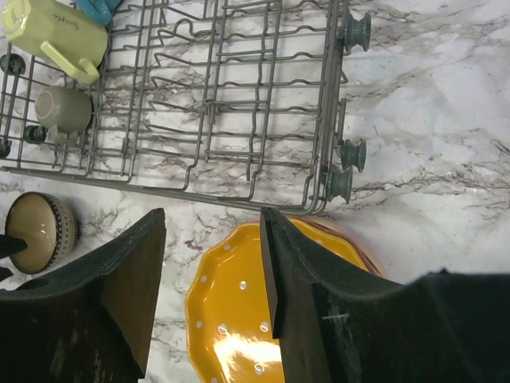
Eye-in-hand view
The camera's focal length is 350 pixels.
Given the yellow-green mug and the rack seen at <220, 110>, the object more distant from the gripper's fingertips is the yellow-green mug.
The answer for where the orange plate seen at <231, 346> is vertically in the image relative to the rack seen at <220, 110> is down.
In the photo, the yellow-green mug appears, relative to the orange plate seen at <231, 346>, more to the left.
